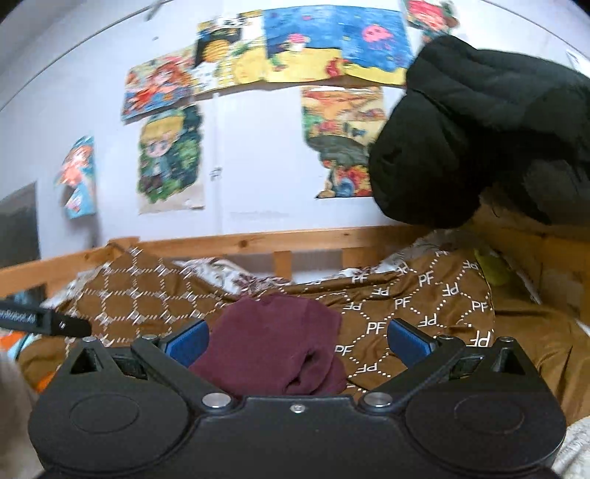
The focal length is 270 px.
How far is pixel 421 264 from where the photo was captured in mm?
525

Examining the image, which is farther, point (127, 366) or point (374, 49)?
point (374, 49)

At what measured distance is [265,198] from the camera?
81.8 centimetres

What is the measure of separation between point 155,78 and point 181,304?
833 millimetres

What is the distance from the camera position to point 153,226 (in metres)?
0.844

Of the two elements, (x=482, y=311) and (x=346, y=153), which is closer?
(x=482, y=311)

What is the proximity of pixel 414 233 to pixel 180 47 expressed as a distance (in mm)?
1054

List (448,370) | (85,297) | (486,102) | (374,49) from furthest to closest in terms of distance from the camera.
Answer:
(374,49)
(85,297)
(486,102)
(448,370)

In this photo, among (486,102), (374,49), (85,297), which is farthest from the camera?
(374,49)

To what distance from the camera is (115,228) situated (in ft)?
2.809

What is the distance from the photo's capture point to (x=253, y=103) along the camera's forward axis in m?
0.775

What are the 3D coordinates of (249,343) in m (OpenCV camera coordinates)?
(-0.073, 0.132, 0.388)

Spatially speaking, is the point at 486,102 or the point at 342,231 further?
the point at 342,231

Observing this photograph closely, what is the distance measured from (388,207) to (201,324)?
491 millimetres

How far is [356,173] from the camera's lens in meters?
0.790

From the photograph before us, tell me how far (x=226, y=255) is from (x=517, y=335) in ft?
2.385

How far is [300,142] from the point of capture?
2.585ft

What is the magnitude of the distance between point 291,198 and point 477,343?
643 millimetres

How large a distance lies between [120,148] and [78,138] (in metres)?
0.294

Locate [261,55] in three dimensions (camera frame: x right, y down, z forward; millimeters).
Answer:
(-124, -658, 737)

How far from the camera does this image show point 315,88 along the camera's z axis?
2.485 ft

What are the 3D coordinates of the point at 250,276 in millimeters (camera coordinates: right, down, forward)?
(-135, 64, 772)

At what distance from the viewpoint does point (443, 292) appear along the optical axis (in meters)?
0.454
